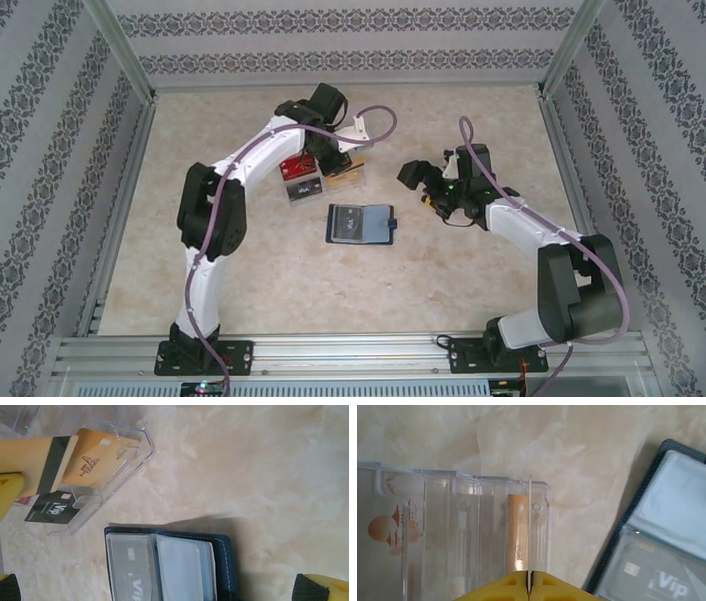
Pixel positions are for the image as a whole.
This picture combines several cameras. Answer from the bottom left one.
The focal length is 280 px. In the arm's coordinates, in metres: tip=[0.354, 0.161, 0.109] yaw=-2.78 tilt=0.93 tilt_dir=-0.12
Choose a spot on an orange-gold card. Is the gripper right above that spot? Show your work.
Orange-gold card: pixel (87, 460)
Where the gripper would land: (290, 537)
Error right in the picture ≈ -0.166 m
Error up in the picture ≈ 0.044 m
Picture right, in the arm's axes = (cos(yaw), sin(yaw)) = (cos(-2.78), sin(-2.78)) = (-0.935, -0.354)
Picture up, in the arm's axes = (-sin(yaw), cos(yaw)) = (0.354, -0.935)
Move = error right × picture right + error up × picture up = -0.166 × (-0.935, -0.354) + 0.044 × (0.354, -0.935) = (0.171, 0.018) m
Goal = tip + move = (0.354, 0.161) + (0.171, 0.018) = (0.525, 0.179) m
Distance to move = √(0.171² + 0.018²) = 0.172 m
Lined up (within 0.02 m)? 0.172 ≥ 0.02, so no
